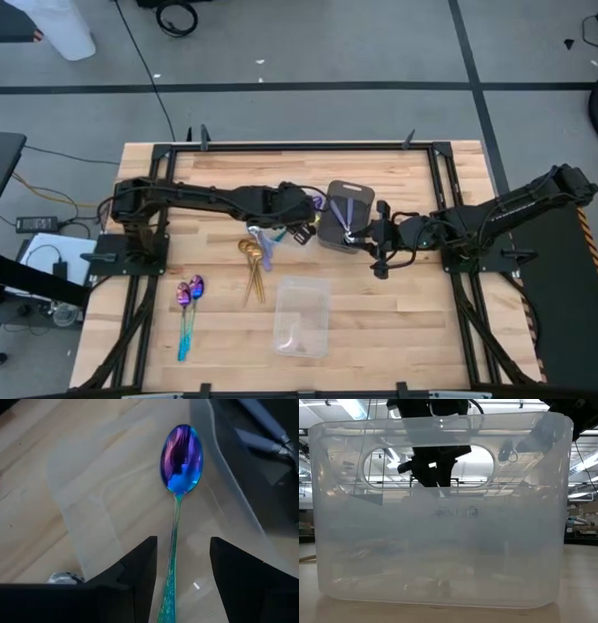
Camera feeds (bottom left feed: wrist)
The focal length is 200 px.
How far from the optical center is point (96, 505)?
0.744ft

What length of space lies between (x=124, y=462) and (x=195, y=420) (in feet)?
0.313

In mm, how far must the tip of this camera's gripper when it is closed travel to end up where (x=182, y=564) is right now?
103

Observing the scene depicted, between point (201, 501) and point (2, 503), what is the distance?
0.733 feet

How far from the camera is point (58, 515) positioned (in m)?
0.231

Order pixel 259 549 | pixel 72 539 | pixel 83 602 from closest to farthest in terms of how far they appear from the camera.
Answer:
pixel 83 602
pixel 259 549
pixel 72 539

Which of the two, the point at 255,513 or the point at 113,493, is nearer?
the point at 255,513

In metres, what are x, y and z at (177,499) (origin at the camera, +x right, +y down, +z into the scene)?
(0.030, -0.012, 0.207)

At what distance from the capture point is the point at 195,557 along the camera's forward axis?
0.668 feet

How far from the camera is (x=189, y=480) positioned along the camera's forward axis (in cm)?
18.8

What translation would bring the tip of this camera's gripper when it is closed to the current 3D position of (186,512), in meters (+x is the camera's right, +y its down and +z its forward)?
(0.019, -0.018, 0.105)

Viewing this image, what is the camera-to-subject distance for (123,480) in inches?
8.99

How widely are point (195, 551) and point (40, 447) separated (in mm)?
214

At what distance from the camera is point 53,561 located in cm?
22.2

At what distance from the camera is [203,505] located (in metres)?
0.212

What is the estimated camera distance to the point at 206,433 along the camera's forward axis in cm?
22.5

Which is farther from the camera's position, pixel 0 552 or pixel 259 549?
pixel 0 552

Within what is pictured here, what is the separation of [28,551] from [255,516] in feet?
0.807

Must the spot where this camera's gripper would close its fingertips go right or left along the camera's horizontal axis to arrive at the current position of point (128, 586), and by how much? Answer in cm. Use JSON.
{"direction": "left", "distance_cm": 2.6}

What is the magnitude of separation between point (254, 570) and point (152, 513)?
156 millimetres

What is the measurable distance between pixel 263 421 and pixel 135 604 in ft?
0.760

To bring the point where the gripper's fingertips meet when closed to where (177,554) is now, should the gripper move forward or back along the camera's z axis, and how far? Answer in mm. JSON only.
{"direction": "forward", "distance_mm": 98}

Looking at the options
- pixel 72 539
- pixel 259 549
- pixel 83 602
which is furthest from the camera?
pixel 72 539

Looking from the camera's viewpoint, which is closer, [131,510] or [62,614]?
[62,614]

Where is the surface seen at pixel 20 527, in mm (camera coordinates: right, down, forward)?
(-141, 18, 234)

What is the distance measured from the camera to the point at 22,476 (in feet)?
0.804

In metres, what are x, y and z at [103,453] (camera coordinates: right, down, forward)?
(-0.053, -0.067, 0.238)
